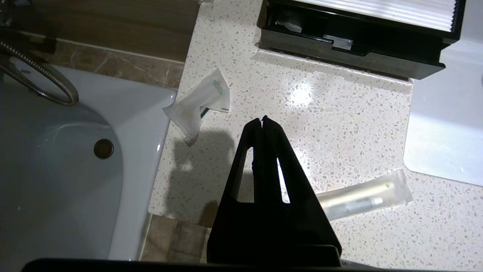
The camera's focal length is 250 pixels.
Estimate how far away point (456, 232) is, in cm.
30.6
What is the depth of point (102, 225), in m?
0.955
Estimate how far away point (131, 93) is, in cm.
58.2
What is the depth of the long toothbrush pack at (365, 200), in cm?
31.0
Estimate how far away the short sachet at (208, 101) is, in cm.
32.7
